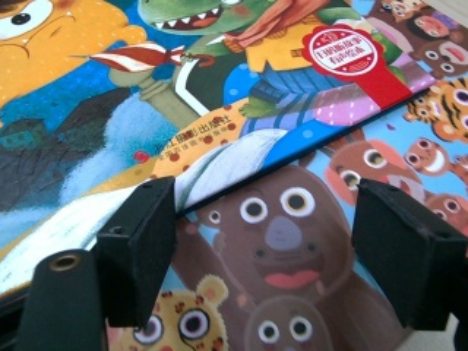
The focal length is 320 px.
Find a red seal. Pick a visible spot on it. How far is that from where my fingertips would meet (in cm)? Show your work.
Where the fingertips would meet: at (258, 193), depth ≈ 11.2 cm
Red seal: at (342, 51), depth ≈ 13.6 cm
Ahead = object depth - fingertip depth = 13.6 - 11.2 = 2.4 cm
Right of the fingertips ≈ 3.8 cm
Down from the fingertips ≈ -6.0 cm
Distance = √(ahead² + right² + down²) = √(2.4² + 3.8² + (-6.0)²) = 7.5 cm
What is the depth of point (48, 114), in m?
0.106
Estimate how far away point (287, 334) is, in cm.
9.2
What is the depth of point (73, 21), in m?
0.142
